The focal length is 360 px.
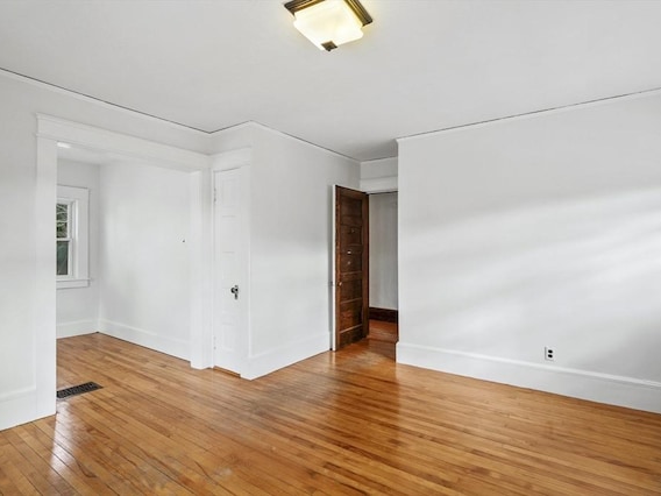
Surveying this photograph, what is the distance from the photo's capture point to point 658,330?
10.2 feet

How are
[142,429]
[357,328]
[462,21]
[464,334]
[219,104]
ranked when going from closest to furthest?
[462,21] → [142,429] → [219,104] → [464,334] → [357,328]

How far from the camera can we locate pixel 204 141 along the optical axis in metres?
4.25

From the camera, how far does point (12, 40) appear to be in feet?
7.79

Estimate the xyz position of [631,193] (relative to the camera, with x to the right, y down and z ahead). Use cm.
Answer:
(270, -49, 321)

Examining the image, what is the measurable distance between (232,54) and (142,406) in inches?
118

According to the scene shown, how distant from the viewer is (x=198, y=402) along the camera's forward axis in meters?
3.30

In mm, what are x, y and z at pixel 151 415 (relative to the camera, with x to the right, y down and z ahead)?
(-1500, 1403, 3042)

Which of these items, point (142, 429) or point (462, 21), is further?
point (142, 429)

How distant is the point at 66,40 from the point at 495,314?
4292 mm

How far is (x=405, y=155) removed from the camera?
441 cm

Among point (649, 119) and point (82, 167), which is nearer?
point (649, 119)

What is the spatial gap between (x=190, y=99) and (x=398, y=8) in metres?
2.08

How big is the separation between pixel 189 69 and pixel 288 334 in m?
2.95

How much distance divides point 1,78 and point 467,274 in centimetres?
451

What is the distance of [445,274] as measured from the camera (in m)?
4.12

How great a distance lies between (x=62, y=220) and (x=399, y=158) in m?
5.32

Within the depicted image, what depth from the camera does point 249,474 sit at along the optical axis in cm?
224

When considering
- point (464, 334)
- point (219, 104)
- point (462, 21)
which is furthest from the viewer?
point (464, 334)

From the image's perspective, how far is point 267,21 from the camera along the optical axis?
7.09 feet

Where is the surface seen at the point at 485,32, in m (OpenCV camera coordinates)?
(0.98, -1.36, 2.26)

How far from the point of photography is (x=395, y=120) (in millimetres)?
3827

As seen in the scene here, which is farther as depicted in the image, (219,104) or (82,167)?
(82,167)
